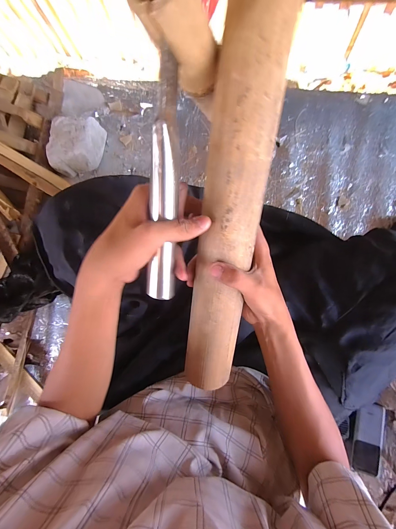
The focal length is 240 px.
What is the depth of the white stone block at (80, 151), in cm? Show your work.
Endpoints: (72, 116), (72, 178)
True span: about 16.3 cm
Span in the image = 178 - 116 = 62 px
Distance from the camera = focal length * true span / span in the image = 240 * 16.3 / 62 = 63.1 cm
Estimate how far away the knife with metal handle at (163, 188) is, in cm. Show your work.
Endpoints: (169, 49), (160, 300)
True span: about 25.4 cm
Span in the image = sqrt((169 - 160)^2 + (300 - 49)^2) = 251 px
Distance from the camera = focal length * true span / span in the image = 240 * 25.4 / 251 = 24.3 cm
